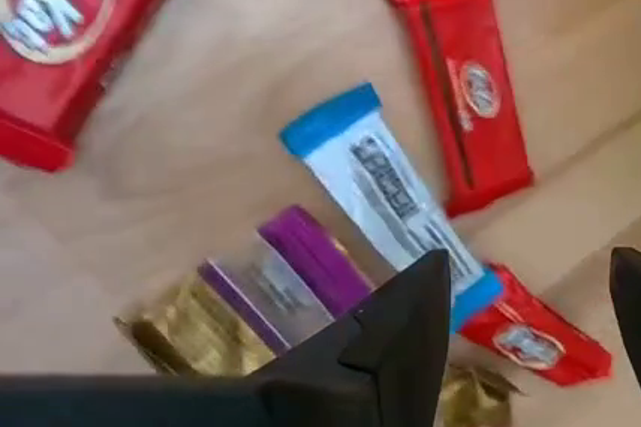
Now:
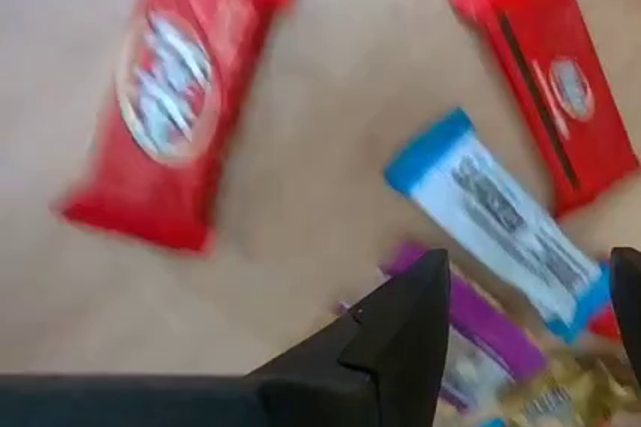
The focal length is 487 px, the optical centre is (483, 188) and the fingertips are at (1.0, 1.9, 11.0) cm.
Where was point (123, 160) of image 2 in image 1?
out of view
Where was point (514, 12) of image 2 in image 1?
[437, 9]
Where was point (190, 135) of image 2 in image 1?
[73, 42]
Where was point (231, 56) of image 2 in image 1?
out of view
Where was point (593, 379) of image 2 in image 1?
[465, 387]
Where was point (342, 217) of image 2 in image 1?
[227, 171]
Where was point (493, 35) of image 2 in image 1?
[414, 24]
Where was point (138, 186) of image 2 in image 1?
out of view
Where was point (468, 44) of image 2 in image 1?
[387, 28]
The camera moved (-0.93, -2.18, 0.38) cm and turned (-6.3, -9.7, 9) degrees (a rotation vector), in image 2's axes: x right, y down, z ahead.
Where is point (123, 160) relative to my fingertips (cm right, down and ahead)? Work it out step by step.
In image 1: out of view, so can't triangulate
Estimated depth ~ 13.5 cm
Right of the camera = (x - centre x) * depth / focal length = (123 - 483) * 13.5 / 487 = -10.0 cm
Down from the camera = (y - centre y) * depth / focal length = (160 - 188) * 13.5 / 487 = -0.8 cm
From the fingertips = (right, down, depth) - fingertips = (-10.0, -0.8, 13.5) - (1.0, 1.9, 11.0) = (-11.0, -2.7, 2.5) cm
Between the fingers? no
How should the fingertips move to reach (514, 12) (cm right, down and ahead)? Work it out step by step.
In image 1: (437, 9)
Lens distortion: small
With the camera's turn undone = (437, 9) rotated by (6.3, 9.7, -9) degrees = (486, -50)
Disparity in y = -50 - 12 = -62 px
Pixels from centre = -50 - 188 = -238 px
Depth = (focal length * move down - pixels from centre * move ahead) / disparity = (487 * (-2.18) - (-238) * 0.38) / (-62) = (-1061.66 - (-90.44)) / (-62) = -971.22 / (-62) = 15.7 cm
Right of the camera = (x - centre x) * depth / focal length = (514 - 483) * 15.7 / 487 = 1.0 cm
Down from the camera = (y - centre y) * depth / focal length = (12 - 188) * 15.7 / 487 = -5.7 cm
From the fingertips = (right, down, depth) - fingertips = (1.0, -5.7, 15.7) - (1.0, 1.9, 11.0) = (0.0, -7.6, 4.7) cm
Between the fingers? no
